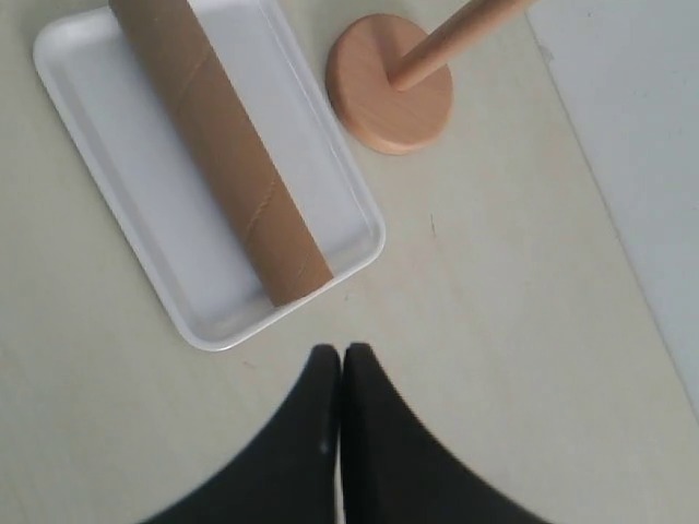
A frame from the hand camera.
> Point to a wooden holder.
[391, 96]
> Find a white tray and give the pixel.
[141, 207]
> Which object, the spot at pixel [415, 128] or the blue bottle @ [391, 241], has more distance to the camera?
Not in the image.
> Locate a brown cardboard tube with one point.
[223, 152]
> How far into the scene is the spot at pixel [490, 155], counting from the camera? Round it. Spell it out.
Fifty-six centimetres.
